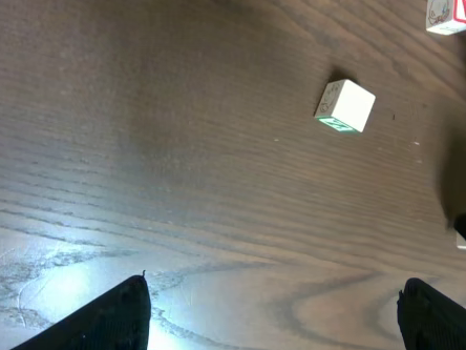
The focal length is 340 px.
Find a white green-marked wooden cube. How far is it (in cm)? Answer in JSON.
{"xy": [346, 102], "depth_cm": 25.2}
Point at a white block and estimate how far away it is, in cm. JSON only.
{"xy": [453, 4], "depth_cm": 28.4}
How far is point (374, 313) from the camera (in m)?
0.327
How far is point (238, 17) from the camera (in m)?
0.244
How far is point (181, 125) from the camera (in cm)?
23.8
